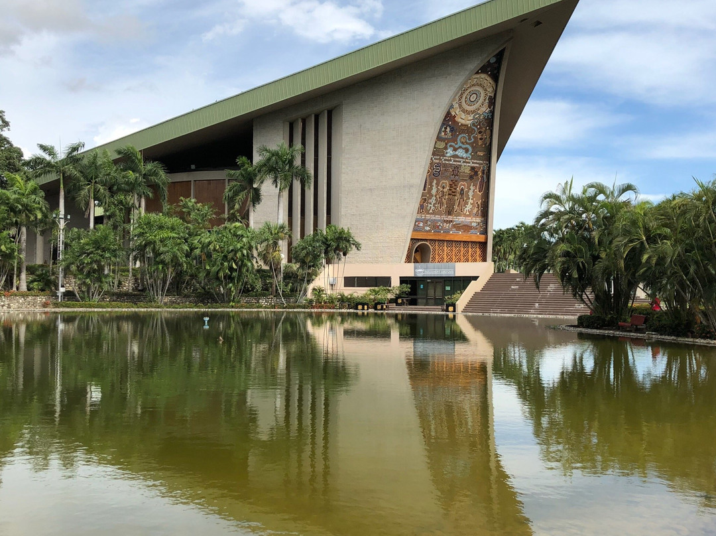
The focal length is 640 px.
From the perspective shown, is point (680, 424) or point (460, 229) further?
point (460, 229)

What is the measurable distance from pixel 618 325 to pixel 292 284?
24.7 meters

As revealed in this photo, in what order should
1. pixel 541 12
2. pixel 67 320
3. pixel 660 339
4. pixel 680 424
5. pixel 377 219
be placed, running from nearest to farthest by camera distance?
pixel 680 424 → pixel 660 339 → pixel 67 320 → pixel 541 12 → pixel 377 219

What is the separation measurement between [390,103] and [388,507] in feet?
143

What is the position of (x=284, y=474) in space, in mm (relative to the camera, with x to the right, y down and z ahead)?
(-628, 1770, 5449)

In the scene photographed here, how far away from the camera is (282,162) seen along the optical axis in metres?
41.9

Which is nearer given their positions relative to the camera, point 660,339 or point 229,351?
point 229,351

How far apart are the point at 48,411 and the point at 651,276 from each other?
1724cm

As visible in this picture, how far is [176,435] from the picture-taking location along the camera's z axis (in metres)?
6.69

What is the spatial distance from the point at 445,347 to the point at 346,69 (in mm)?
31397

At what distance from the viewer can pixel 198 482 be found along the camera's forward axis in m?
5.23

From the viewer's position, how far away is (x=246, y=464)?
5723 mm

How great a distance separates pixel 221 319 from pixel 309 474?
23384 mm

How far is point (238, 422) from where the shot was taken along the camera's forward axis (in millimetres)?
7242

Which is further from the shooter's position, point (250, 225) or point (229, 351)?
point (250, 225)

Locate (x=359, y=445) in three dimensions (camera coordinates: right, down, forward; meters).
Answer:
(0.02, 1.78, 6.37)

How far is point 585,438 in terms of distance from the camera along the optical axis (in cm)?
680

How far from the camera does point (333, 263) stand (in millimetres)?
45594

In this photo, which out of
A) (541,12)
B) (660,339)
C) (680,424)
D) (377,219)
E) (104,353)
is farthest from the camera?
(377,219)

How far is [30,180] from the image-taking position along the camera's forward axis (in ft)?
137

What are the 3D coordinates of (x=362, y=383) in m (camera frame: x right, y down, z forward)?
(0.08, 1.82, 10.03)

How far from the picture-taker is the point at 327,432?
6863 millimetres

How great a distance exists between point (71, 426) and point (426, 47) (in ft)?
125
